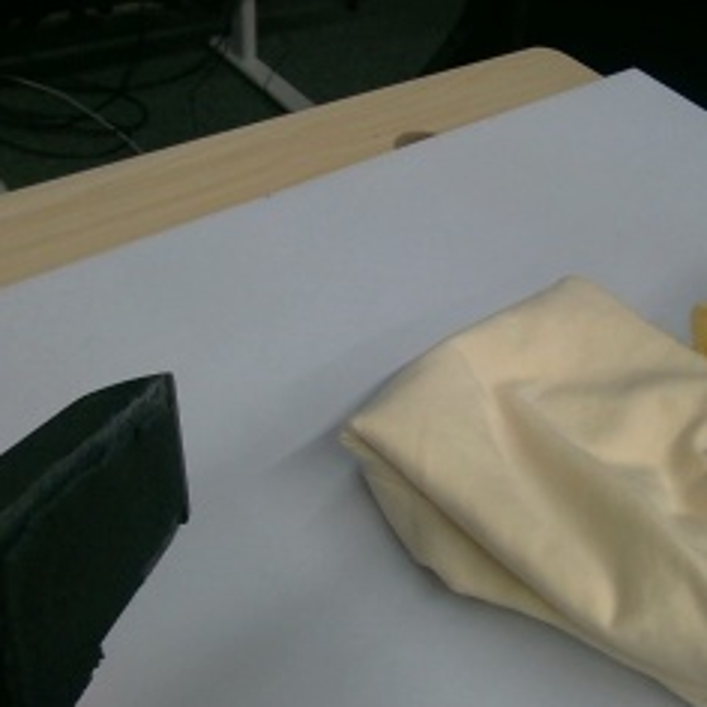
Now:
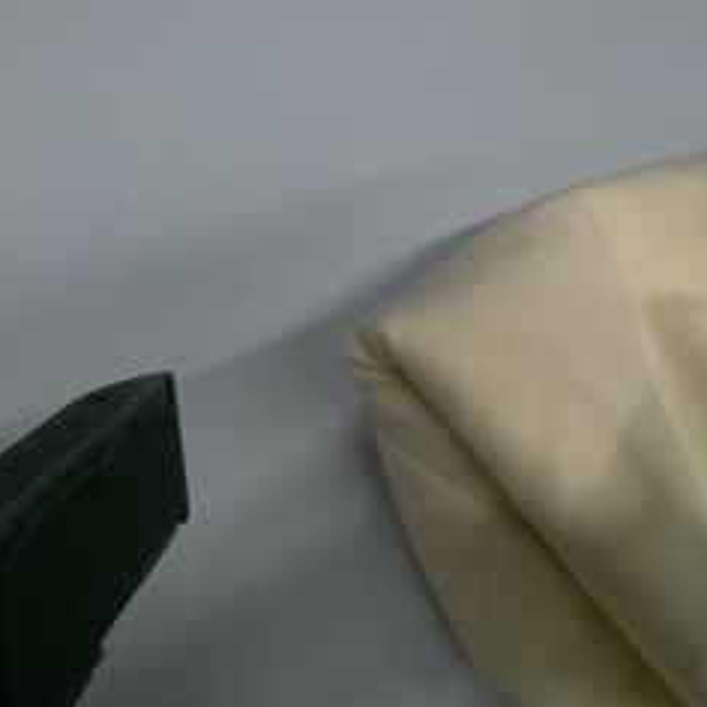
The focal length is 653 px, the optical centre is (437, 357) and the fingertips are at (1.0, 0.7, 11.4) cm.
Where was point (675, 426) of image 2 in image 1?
[499, 446]
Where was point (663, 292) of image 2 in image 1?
[503, 380]
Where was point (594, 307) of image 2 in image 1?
[454, 397]
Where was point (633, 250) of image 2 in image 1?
[483, 362]
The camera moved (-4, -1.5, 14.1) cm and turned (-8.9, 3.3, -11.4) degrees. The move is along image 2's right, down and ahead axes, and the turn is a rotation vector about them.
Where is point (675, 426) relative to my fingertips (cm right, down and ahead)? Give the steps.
Same point in image 1: (499, 446)
Lens distortion: small
Without the rotation = (499, 446) rotated by (8.9, -3.3, 11.4) degrees = (452, 351)
Disparity in x = 452 - 675 = -223 px
Pixels from centre = 452 - 437 = 15 px
Depth = (focal length · move right - pixels from centre · move ahead) / disparity = (653 · (-4) - 15 · 14.1) / (-223) = (-2612 - 211.5) / (-223) = -2823.5 / (-223) = 12.7 cm
Right of the camera = (x - centre x) · depth / focal length = (675 - 437) · 12.7 / 653 = 4.6 cm
Down from the camera = (y - centre y) · depth / focal length = (426 - 357) · 12.7 / 653 = 1.3 cm
From the fingertips = (right, down, depth) - fingertips = (4.6, 1.3, 12.7) - (1.0, 0.7, 11.4) = (3.6, 0.6, 1.3) cm
Between the fingers? maybe
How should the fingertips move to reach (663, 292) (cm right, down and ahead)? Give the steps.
Same point in image 1: (503, 380)
Lens distortion: small
Without the rotation = (503, 380) rotated by (8.9, -3.3, 11.4) degrees = (470, 288)
Disparity in x = 470 - 663 = -193 px
Pixels from centre = 470 - 437 = 33 px
Depth = (focal length · move right - pixels from centre · move ahead) / disparity = (653 · (-4) - 33 · 14.1) / (-193) = (-2612 - 465.3) / (-193) = -3077.3 / (-193) = 15.9 cm
Right of the camera = (x - centre x) · depth / focal length = (663 - 437) · 15.9 / 653 = 5.5 cm
Down from the camera = (y - centre y) · depth / focal length = (292 - 357) · 15.9 / 653 = -1.6 cm
From the fingertips = (right, down, depth) - fingertips = (5.5, -1.6, 15.9) - (1.0, 0.7, 11.4) = (4.5, -2.3, 4.5) cm
Between the fingers? no
